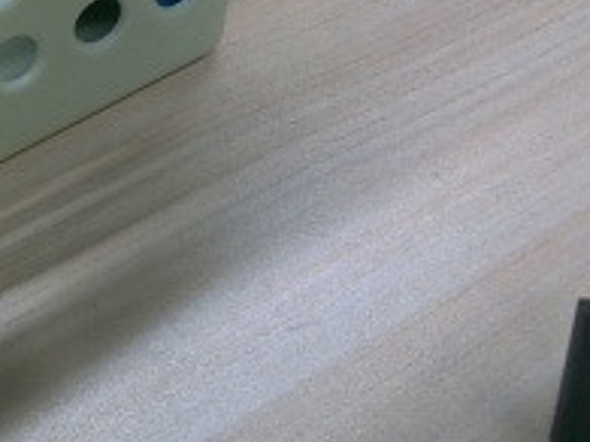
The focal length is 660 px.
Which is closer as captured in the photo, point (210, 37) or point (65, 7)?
point (65, 7)

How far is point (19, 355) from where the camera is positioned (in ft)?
0.312

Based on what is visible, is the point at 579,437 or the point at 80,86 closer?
the point at 579,437

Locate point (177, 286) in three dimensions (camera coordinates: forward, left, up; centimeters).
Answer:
(10.6, 1.9, -1.1)

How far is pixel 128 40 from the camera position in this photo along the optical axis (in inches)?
4.37

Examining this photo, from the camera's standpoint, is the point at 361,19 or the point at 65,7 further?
the point at 361,19

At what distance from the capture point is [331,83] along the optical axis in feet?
0.440

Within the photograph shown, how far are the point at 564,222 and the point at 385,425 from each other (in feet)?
0.167

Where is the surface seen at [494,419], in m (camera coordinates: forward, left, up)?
(0.103, -0.029, -0.030)

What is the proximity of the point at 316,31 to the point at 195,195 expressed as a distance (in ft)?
0.156

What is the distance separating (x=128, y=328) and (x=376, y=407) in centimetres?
4.0

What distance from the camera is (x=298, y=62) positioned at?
5.36 inches

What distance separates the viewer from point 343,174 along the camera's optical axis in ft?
0.403

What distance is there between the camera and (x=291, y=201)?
0.387 ft

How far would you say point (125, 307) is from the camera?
10.2 centimetres

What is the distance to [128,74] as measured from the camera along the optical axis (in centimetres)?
11.8

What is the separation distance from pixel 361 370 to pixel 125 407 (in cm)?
3.7

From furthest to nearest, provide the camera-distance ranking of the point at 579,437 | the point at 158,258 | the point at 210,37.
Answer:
the point at 210,37
the point at 158,258
the point at 579,437

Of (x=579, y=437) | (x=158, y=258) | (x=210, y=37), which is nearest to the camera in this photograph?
(x=579, y=437)

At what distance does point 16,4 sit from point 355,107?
6.6cm

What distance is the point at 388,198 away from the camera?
0.121 meters

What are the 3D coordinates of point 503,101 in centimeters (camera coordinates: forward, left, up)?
(13.8, -3.9, 2.3)
